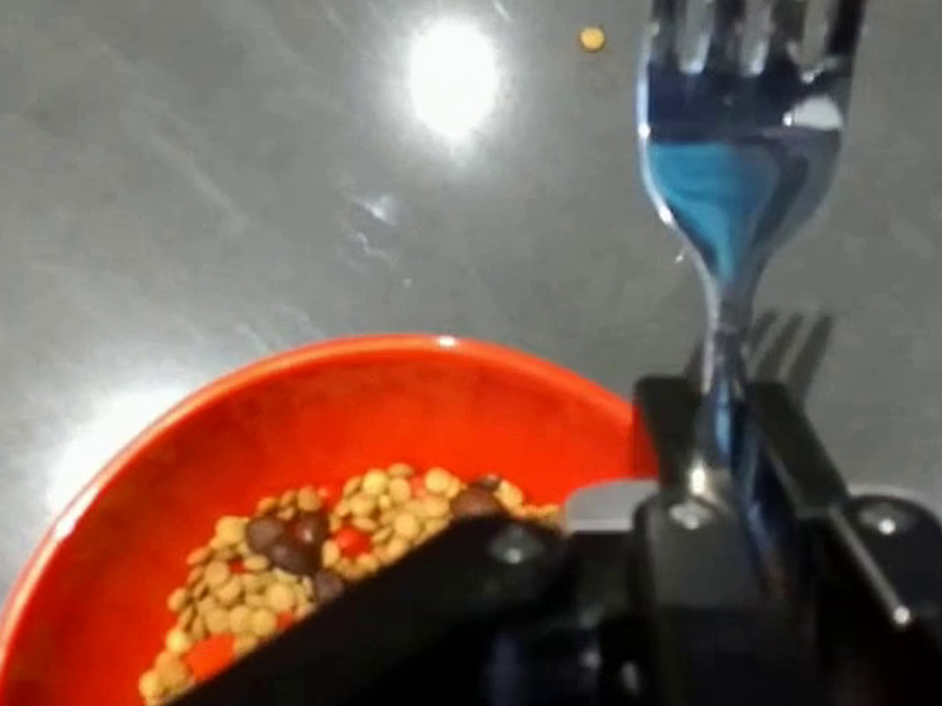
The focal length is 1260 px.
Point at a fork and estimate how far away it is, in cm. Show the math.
Position in the image: (742, 95)
Endpoints: (640, 70), (847, 117)
Size in pixels = sqrt((847 - 640)^2 + (117 - 70)^2) = 212 px
Physical size ≈ 2.6 cm
Depth = focal length * physical size / size in pixels = 1260 * 2.6 / 212 = 15.5 cm
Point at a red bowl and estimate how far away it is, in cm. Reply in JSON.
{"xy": [353, 403], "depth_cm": 23.3}
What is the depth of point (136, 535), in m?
0.217
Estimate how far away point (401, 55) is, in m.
0.293
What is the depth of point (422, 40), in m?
0.295
